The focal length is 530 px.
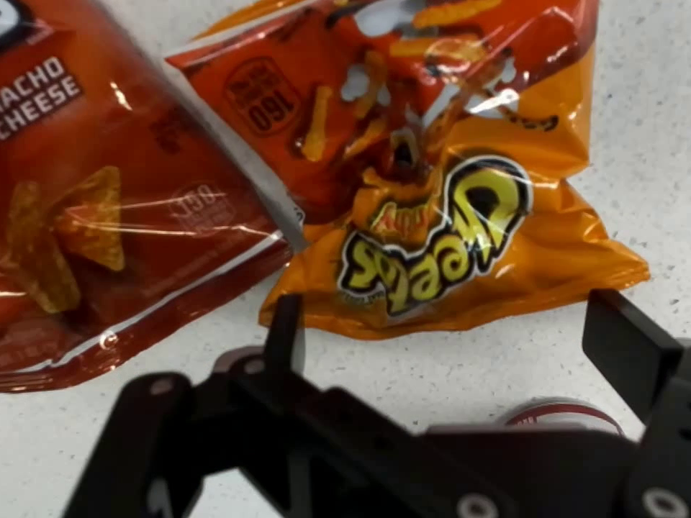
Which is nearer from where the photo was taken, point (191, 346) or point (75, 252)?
point (75, 252)

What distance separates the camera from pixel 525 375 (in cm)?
23.1

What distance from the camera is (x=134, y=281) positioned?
0.178 metres

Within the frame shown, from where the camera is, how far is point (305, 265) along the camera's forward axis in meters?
0.156

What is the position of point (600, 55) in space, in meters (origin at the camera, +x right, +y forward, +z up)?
(0.077, 0.160, 0.062)

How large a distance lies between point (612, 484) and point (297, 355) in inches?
3.00

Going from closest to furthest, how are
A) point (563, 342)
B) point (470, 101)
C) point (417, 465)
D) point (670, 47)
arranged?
1. point (417, 465)
2. point (470, 101)
3. point (670, 47)
4. point (563, 342)

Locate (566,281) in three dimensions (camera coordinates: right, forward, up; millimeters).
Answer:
(62, 149, -6)

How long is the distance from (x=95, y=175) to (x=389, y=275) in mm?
93

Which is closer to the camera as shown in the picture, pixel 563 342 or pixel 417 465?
pixel 417 465

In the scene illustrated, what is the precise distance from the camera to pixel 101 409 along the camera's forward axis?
0.269 metres

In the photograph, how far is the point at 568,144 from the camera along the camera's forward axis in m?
0.136

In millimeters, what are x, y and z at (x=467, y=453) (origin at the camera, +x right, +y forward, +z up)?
(21, 92, -34)

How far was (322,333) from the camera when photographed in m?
0.232

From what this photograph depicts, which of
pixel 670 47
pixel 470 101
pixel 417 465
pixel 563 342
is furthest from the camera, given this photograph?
pixel 563 342

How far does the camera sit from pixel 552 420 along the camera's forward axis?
0.233 meters

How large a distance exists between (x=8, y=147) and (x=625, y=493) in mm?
162

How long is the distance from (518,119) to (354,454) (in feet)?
0.308

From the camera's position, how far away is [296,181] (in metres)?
0.153

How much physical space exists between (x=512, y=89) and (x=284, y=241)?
9.2cm

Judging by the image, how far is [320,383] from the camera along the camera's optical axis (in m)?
0.248

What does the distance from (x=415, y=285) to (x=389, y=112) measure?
48 millimetres
